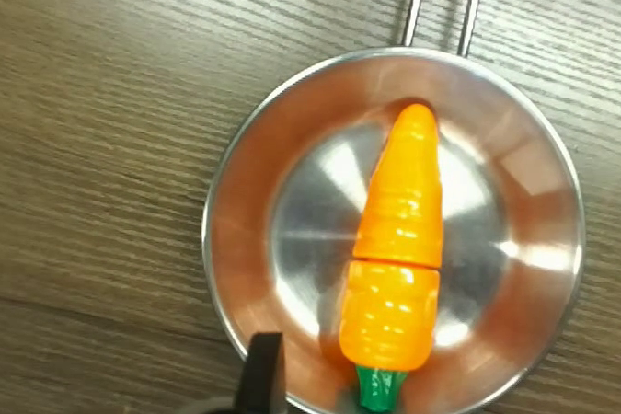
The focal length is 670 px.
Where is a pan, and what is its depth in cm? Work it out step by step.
Location: (286, 197)
Edge pixels: (207, 277), (559, 136)
Apparent span = √((559 - 207)² + (277 - 136)²) = 379 px
True span ≈ 13.7 cm
Depth = focal length · true span / apparent span = 670 · 13.7 / 379 = 24.2 cm
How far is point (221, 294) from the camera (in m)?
0.246
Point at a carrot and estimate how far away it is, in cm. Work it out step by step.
Location: (392, 278)
Edge pixels: (376, 410), (414, 105)
Apparent span = √((414 - 376)² + (410 - 105)²) = 307 px
True span ≈ 11.4 cm
Depth = focal length · true span / apparent span = 670 · 11.4 / 307 = 24.9 cm
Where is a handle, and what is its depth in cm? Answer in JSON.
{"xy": [412, 17], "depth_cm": 25.8}
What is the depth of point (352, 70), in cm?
24.3
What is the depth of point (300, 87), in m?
0.240
